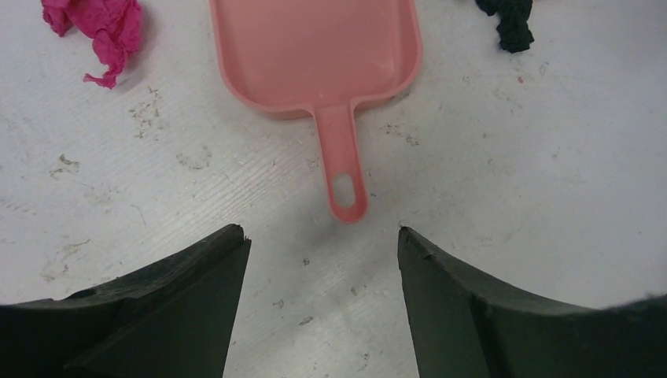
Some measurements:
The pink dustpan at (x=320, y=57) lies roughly 16.0 cm from the fingertips.
